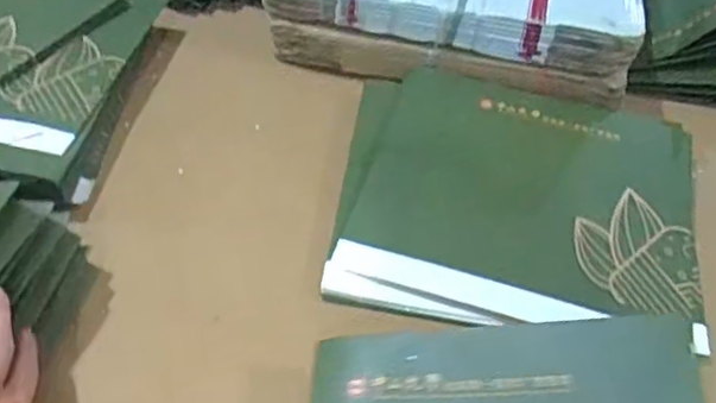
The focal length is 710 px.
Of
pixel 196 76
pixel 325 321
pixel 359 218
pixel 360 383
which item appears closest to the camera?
pixel 360 383

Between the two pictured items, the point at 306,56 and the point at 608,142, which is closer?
the point at 608,142

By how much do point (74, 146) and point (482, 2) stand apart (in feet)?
1.51

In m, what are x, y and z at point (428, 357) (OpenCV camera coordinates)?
(0.053, 0.118, 0.529)

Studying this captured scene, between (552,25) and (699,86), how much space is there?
0.789 feet

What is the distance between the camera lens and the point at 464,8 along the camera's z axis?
31.46 inches

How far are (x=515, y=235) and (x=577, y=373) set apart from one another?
8.90 inches

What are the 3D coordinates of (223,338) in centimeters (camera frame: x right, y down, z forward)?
(-11.5, 11.8, 60.1)

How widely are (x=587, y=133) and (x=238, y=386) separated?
0.47 metres

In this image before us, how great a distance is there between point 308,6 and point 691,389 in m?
0.58

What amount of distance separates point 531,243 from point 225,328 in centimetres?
30.5

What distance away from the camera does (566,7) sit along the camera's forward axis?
2.609ft

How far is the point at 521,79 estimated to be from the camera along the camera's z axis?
82.8 centimetres

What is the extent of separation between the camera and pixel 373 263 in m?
0.65

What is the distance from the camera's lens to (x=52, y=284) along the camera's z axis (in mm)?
568

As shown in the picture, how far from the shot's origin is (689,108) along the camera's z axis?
35.11 inches

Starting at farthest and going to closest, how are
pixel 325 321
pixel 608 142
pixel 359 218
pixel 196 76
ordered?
pixel 196 76 → pixel 608 142 → pixel 359 218 → pixel 325 321

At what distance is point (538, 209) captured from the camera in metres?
0.72

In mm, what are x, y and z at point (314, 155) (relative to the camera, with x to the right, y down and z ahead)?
(-48, -49, 769)

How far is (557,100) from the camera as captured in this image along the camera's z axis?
83.4cm

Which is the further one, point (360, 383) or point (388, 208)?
point (388, 208)

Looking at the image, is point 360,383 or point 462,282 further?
point 462,282

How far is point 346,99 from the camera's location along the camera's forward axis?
825mm
